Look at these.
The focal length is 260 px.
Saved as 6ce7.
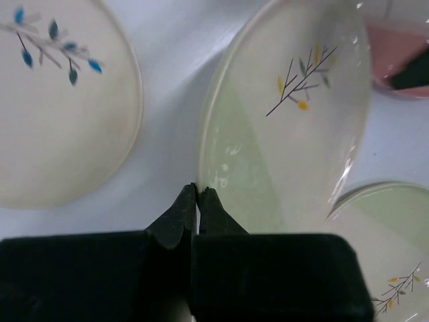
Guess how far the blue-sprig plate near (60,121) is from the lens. about 229 millimeters
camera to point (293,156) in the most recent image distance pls about 193 millimeters
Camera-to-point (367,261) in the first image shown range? about 308 millimeters
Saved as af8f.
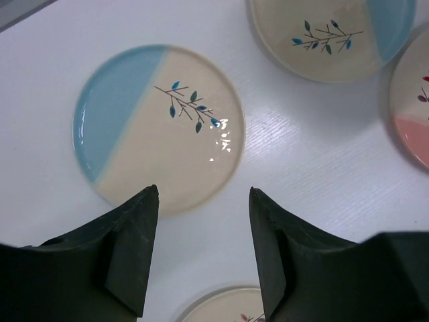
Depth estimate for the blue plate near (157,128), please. about 319 millimeters
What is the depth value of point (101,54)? about 320 millimeters
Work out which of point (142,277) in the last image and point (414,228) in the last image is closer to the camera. point (142,277) in the last image
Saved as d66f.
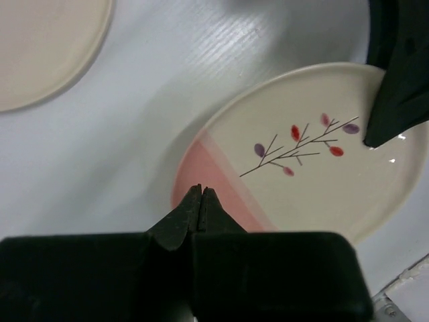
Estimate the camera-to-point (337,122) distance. about 182 millimeters
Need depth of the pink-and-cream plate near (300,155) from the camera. about 194 millimeters
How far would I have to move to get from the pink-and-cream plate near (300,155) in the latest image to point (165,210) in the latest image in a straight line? about 130 millimeters
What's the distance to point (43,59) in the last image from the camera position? about 193 millimeters
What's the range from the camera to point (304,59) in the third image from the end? about 172 millimeters
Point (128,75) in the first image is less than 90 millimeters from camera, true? no
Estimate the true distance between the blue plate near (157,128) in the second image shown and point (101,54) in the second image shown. about 114 millimeters
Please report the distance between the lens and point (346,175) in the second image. about 332 millimeters
